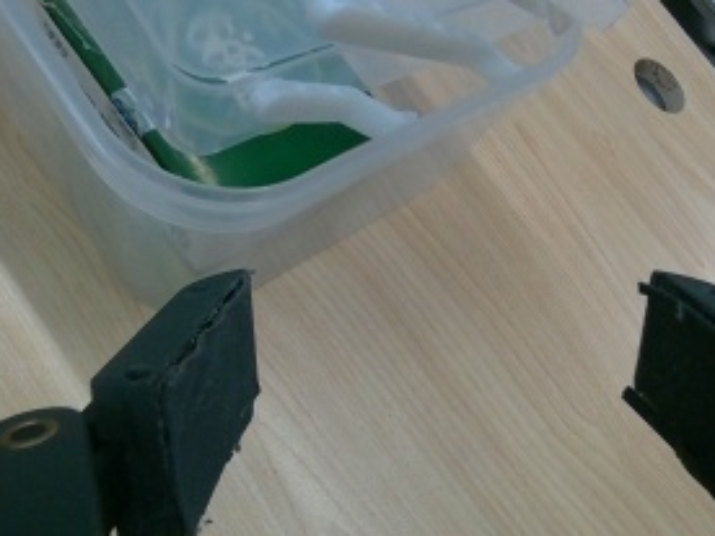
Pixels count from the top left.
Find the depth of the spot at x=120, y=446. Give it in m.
Around 0.068 m
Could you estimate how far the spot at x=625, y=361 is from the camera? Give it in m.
Around 0.293 m
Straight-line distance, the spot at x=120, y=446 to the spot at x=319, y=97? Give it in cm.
Around 12.3 cm
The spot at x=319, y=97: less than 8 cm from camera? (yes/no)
No
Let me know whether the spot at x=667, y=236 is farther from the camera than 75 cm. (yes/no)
No
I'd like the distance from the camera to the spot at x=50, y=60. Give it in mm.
Around 137 mm
